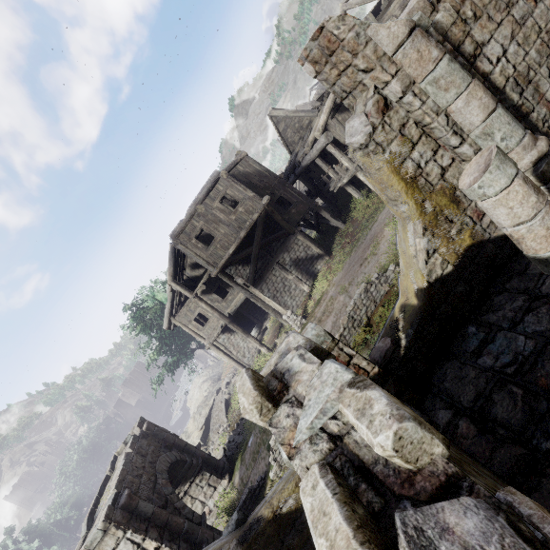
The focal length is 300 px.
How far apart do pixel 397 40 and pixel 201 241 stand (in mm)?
21926

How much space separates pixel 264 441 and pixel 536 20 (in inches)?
638

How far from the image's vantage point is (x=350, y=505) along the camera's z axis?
138 centimetres

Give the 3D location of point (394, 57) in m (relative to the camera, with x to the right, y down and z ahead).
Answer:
(2.05, -3.74, 5.41)

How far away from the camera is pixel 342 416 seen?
1.91m

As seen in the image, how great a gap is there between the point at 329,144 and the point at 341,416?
667 inches

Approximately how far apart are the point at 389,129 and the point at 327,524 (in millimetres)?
6202

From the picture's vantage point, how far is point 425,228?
20.2 feet

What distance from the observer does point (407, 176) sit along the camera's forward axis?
19.6 feet

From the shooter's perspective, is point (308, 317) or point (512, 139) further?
point (308, 317)

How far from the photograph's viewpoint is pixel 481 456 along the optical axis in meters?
4.72

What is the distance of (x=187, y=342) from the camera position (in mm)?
31745

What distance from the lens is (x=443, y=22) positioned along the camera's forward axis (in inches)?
234

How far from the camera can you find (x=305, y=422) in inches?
78.6

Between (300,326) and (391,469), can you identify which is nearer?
(391,469)

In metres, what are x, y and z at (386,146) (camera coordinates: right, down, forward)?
(2.09, -2.41, 5.84)

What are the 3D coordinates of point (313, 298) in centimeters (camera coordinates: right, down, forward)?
(229, 142, 1846)

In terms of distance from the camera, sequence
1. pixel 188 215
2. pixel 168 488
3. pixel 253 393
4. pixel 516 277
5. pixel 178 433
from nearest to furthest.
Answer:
1. pixel 253 393
2. pixel 516 277
3. pixel 168 488
4. pixel 188 215
5. pixel 178 433

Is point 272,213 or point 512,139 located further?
point 272,213

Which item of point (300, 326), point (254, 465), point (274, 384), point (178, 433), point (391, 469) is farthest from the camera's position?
point (178, 433)

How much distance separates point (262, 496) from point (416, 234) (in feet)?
38.8

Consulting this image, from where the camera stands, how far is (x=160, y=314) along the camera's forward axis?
31222mm

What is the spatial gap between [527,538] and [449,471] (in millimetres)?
348
